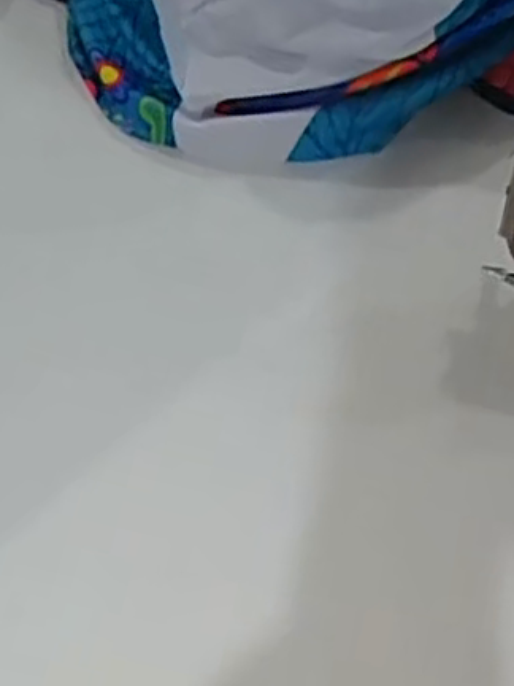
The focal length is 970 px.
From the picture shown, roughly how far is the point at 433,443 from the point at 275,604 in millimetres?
147

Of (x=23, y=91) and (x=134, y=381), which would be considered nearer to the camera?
(x=134, y=381)

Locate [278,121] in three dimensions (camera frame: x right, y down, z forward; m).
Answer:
(0.016, -0.156, 0.682)

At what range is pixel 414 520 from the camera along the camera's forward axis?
2.107 feet

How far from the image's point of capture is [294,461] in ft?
2.17

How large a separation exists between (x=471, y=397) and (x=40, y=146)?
1.207ft

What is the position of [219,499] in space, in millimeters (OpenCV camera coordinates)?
(-24, 105, 666)

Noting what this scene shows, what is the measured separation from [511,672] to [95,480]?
0.987 ft

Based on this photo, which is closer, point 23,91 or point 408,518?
point 408,518

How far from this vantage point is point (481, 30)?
619 mm

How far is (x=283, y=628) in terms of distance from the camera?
2.082 feet

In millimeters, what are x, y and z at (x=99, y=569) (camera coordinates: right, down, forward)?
(-103, 150, 667)

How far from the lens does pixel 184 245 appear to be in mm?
689

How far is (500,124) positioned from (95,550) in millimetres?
405

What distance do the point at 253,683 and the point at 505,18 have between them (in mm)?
454

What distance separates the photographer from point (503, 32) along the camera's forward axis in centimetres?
62.4

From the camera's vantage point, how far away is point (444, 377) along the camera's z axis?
25.37 inches

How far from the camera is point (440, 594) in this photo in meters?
0.63

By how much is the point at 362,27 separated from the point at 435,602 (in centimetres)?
37.6

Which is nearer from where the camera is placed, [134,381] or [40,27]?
[134,381]

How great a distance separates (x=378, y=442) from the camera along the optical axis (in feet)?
2.14
